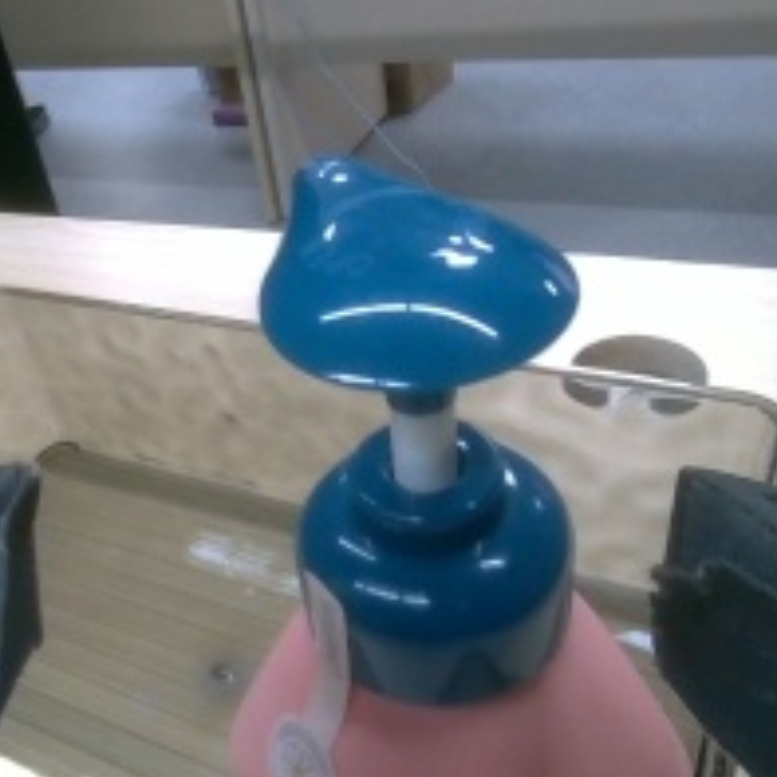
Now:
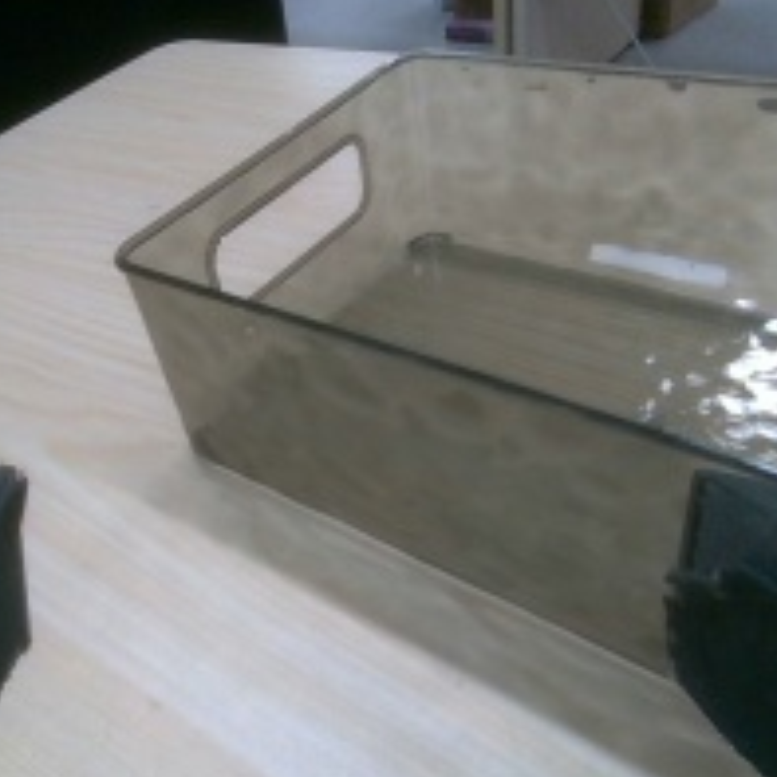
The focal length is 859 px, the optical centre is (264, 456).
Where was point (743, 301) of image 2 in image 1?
hidden
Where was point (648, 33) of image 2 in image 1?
[395, 111]
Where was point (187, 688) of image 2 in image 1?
out of view
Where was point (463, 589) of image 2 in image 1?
out of view
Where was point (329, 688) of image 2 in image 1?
out of view
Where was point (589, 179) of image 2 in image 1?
[173, 402]
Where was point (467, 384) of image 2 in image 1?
out of view
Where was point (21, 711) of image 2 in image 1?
out of view
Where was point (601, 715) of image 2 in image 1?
out of view
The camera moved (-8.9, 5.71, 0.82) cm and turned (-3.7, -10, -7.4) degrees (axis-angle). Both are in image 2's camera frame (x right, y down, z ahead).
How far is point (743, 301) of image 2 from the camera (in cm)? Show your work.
In image 1: hidden, so can't triangulate
Estimated depth ~ 28.9 cm
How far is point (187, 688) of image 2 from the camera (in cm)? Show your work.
In image 1: out of view, so can't triangulate
Estimated depth ~ 22.7 cm
